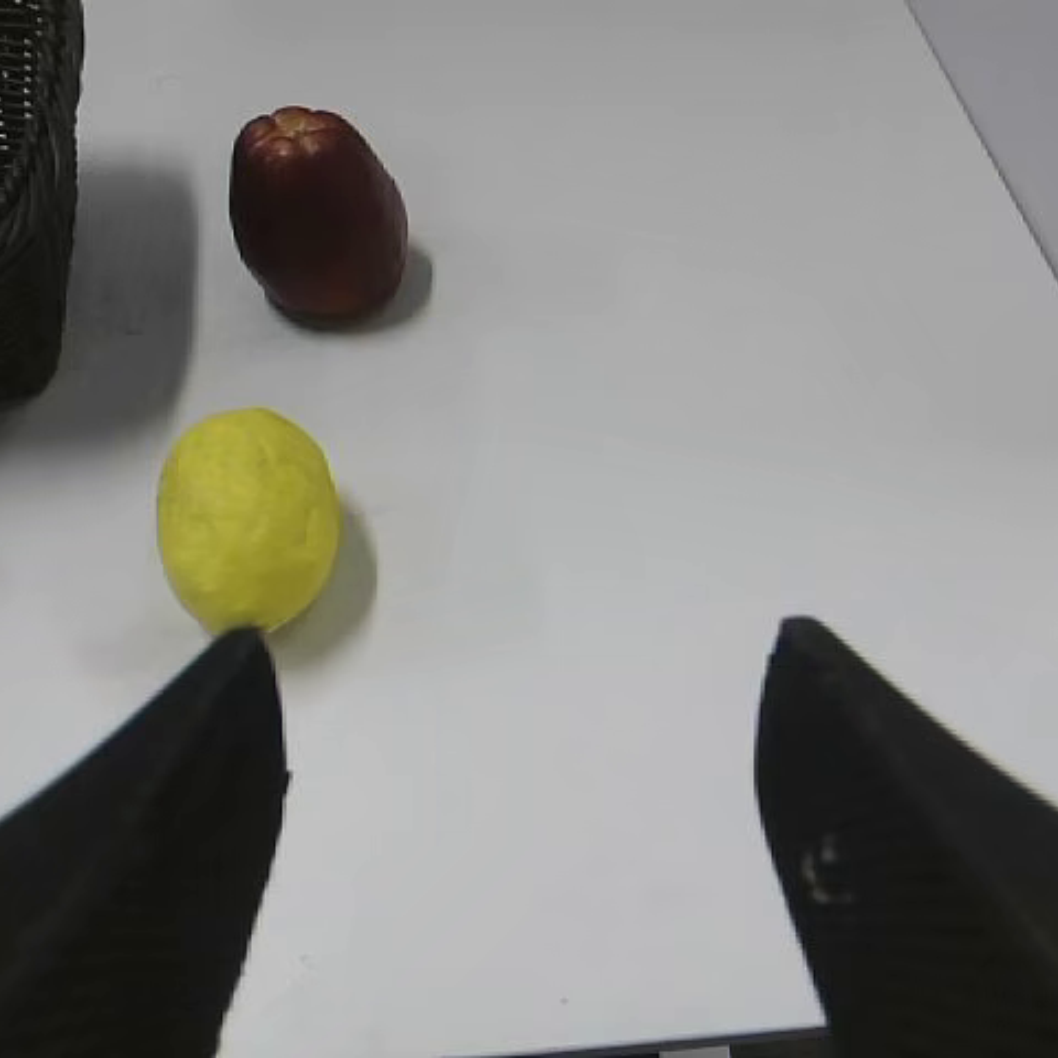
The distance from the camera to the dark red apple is 374 mm.
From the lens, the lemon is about 294 mm away.
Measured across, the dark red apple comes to 61 mm.
